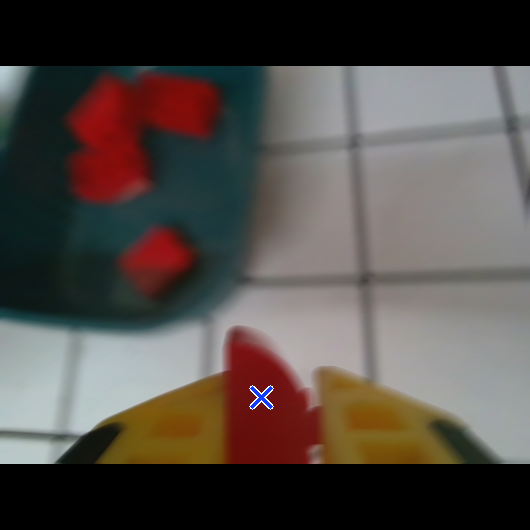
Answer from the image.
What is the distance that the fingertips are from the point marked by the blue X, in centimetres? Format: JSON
{"estimate_cm": 3.0}

